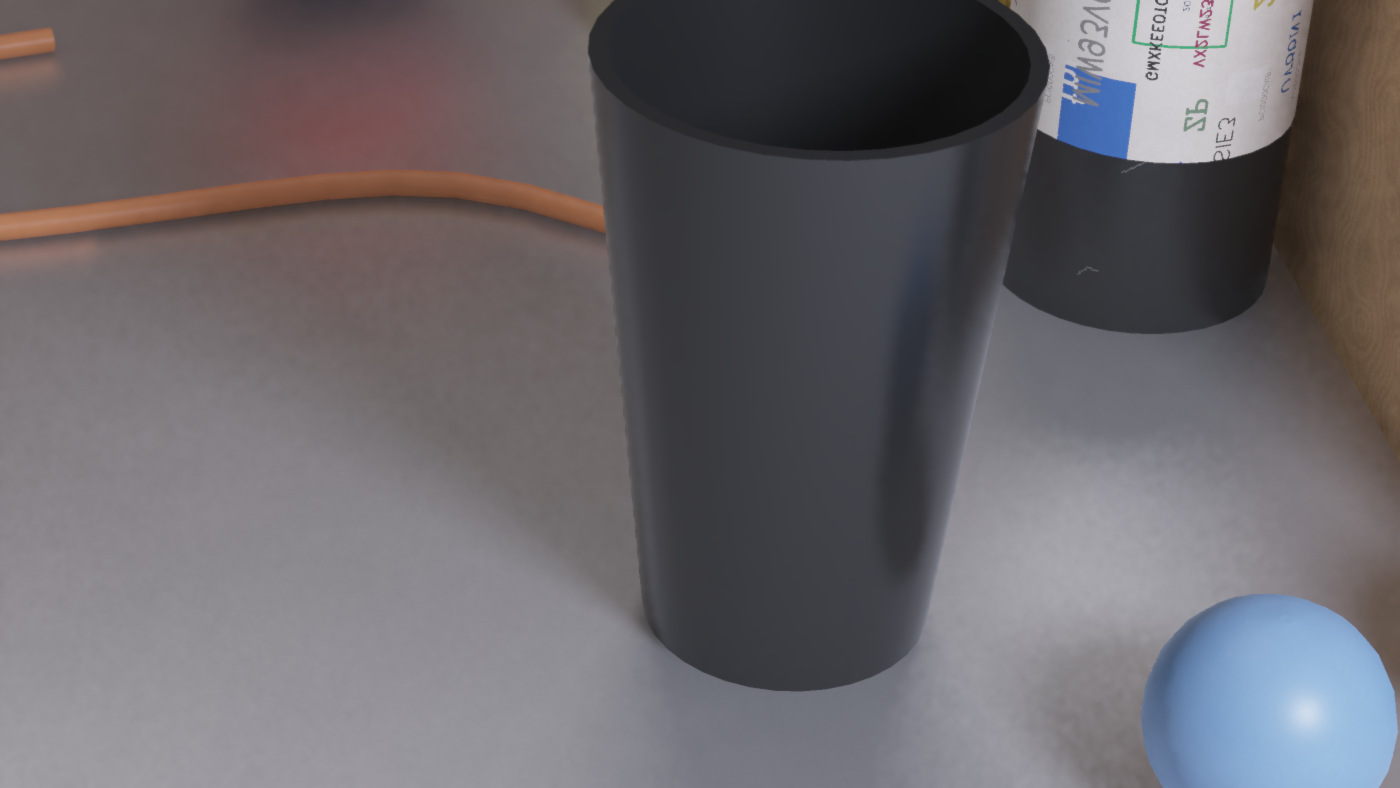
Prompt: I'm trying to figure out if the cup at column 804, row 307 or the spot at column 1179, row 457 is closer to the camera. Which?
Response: cup at column 804, row 307

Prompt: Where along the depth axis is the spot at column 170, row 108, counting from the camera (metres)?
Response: 0.656

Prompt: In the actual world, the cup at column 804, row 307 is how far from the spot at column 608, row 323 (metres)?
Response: 0.153

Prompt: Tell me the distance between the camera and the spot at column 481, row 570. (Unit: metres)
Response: 0.511

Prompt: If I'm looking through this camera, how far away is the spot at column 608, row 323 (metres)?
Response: 0.583

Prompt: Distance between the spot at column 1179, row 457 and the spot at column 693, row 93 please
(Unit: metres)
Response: 0.133

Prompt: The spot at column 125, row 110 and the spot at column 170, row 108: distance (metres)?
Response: 0.010

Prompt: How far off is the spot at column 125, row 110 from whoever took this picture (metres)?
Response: 0.654

